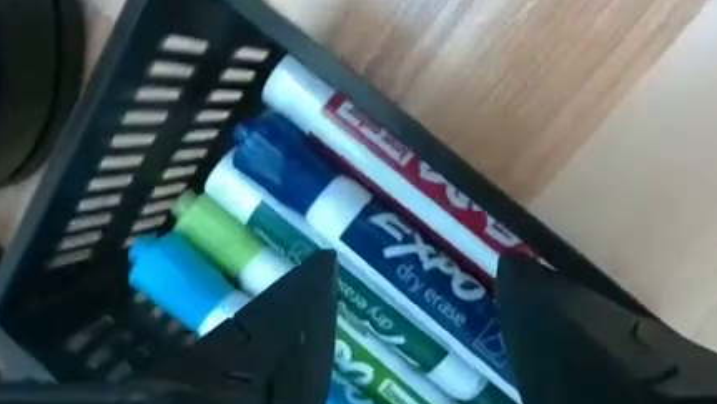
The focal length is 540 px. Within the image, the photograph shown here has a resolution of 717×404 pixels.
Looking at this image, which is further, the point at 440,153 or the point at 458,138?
the point at 458,138

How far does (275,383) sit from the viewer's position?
0.063 metres

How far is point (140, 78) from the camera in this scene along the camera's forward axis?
119 millimetres

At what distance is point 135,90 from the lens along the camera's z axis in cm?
12.0

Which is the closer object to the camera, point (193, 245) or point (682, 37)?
point (682, 37)

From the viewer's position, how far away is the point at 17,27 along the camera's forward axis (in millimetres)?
154

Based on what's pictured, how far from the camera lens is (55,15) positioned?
0.534 feet

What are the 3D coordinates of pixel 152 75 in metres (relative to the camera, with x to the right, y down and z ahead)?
(-0.046, -0.028, 0.121)

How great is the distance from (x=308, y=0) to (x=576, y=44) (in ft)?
0.237

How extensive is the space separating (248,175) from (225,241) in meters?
0.021

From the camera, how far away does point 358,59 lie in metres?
0.149

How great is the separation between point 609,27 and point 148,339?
0.504 feet

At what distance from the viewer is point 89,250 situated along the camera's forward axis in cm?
15.1

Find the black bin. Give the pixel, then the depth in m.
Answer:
(120, 177), 0.139 m

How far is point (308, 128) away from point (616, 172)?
0.080 meters

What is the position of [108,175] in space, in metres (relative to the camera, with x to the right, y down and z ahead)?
(-0.062, -0.007, 0.135)

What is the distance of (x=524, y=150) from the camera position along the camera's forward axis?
14.2 cm

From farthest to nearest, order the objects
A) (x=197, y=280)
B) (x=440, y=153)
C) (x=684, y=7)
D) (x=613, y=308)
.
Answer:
1. (x=197, y=280)
2. (x=684, y=7)
3. (x=440, y=153)
4. (x=613, y=308)
